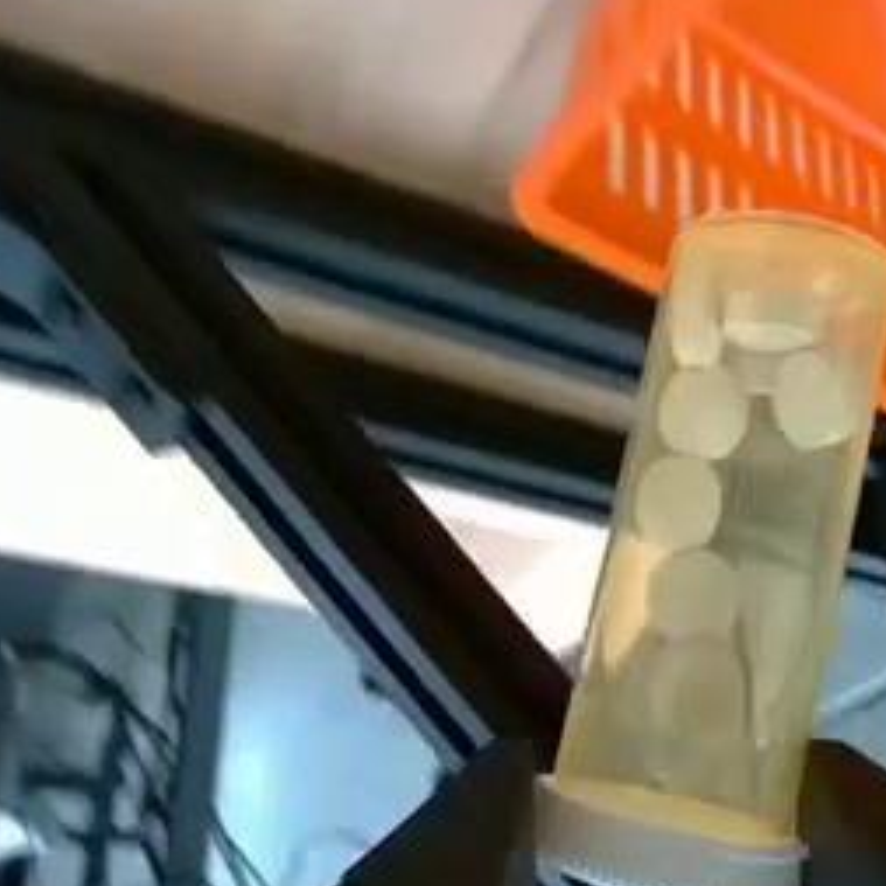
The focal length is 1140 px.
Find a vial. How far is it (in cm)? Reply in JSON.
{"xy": [667, 793], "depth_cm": 10.1}
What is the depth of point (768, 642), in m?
0.107
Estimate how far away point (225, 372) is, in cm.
19.2
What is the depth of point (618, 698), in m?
0.106
